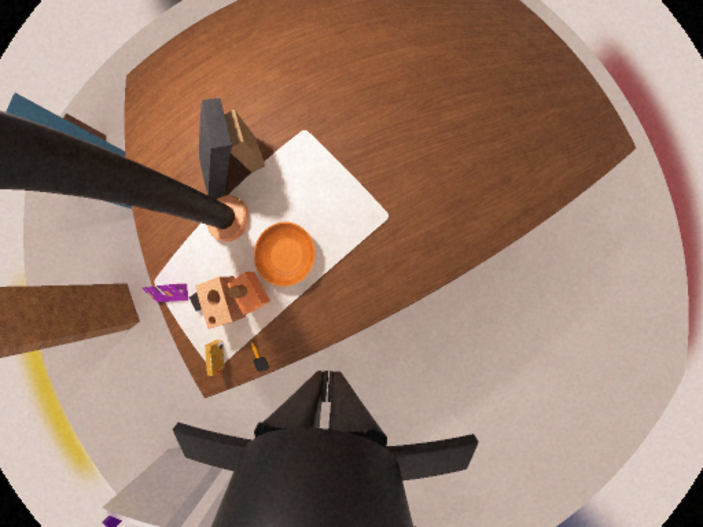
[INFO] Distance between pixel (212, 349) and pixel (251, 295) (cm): 14
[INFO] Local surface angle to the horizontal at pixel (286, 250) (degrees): 0
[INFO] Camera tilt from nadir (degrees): 2
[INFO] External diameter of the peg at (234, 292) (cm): 2
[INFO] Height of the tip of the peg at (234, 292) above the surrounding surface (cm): 3
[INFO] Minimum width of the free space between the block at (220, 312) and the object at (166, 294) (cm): 7
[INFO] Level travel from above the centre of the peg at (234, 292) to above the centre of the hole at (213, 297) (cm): 5
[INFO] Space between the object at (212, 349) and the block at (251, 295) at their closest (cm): 10
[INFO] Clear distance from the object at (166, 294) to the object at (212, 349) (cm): 10
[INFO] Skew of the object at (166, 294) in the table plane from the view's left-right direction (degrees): 6
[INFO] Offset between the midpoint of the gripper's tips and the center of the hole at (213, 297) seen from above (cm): 23
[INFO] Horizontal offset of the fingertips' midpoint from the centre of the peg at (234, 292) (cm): 18
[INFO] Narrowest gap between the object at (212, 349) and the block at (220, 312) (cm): 4
